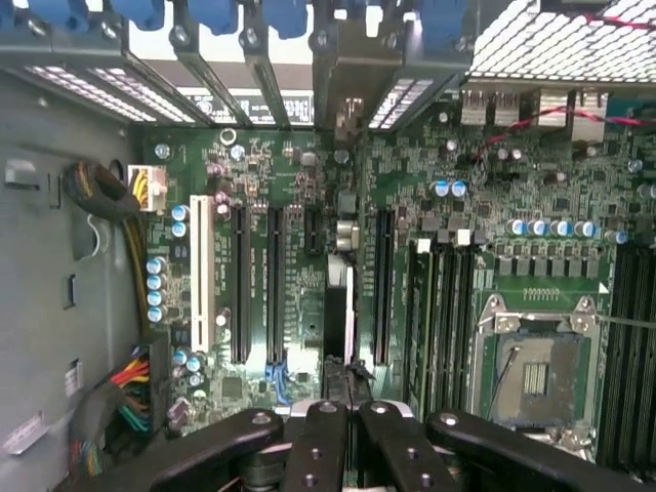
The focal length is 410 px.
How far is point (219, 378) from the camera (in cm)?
23.7
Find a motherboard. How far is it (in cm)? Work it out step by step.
Location: (465, 248)
Edges: (148, 263), (613, 265)
Size in pixels = √((613 − 148)² + (265 − 263)²) = 465 px
Real size ≈ 27.0 cm
Distance = focal length × real size / size in pixels = 410 × 27.0 / 465 = 23.8 cm
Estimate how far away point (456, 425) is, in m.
0.097
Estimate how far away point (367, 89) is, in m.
0.146
